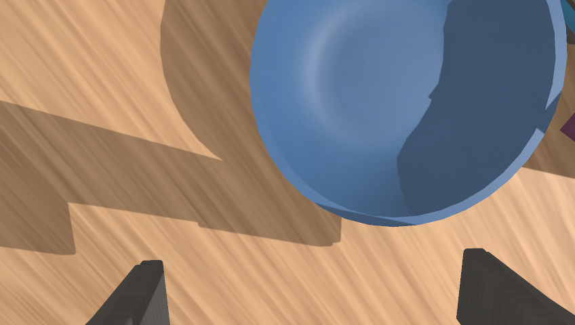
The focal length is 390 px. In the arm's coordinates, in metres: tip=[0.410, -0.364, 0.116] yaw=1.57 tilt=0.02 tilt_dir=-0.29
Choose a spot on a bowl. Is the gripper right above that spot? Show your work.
Bowl: at (404, 100)
Going straight down, the gripper lands at: (305, 237)
Error right in the image ≈ 0.031 m
Error up in the image ≈ 0.049 m
Image right, in the arm's axes = (cos(yaw), sin(yaw)) = (cos(1.57), sin(1.57)) = (0.001, 1.000)
Image up, in the arm's axes = (-sin(yaw), cos(yaw)) = (-1.000, 0.001)
Move = error right × image right + error up × image up = 0.031 × (0.001, 1.000) + 0.049 × (-1.000, 0.001) = (-0.049, 0.031) m
New position = tip + move = (0.410, -0.364) + (-0.049, 0.031) = (0.361, -0.333) m
Distance to move = √((-0.049)² + 0.031²) = 0.058 m
Lined up (within 0.02 m)? 0.058 ≥ 0.02, so no
